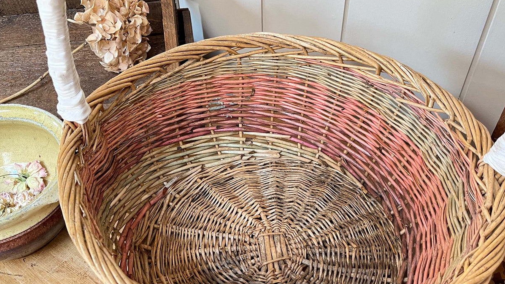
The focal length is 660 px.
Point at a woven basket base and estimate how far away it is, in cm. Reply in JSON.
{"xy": [271, 246], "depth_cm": 74.0}
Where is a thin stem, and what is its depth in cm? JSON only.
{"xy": [32, 83], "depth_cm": 87.5}
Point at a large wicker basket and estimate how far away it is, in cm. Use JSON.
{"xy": [282, 204], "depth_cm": 77.9}
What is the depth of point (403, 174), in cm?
73.0
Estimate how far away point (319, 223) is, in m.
0.754
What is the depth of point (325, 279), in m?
0.711
